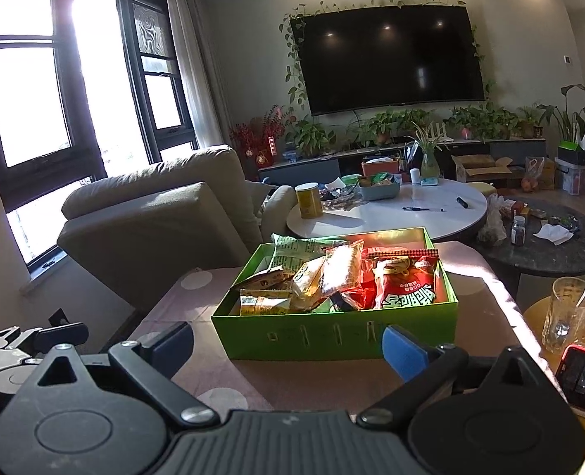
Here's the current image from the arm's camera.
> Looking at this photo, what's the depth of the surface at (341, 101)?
I'd estimate 240.1 centimeters.
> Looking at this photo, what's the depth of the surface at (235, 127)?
I'd estimate 255.2 centimeters.
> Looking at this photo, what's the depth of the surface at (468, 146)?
I'd estimate 218.1 centimeters.
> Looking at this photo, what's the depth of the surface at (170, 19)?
I'd estimate 193.6 centimeters.
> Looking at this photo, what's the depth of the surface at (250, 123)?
I'd estimate 255.3 centimeters.
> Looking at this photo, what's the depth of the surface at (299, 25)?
I'd estimate 216.2 centimeters.
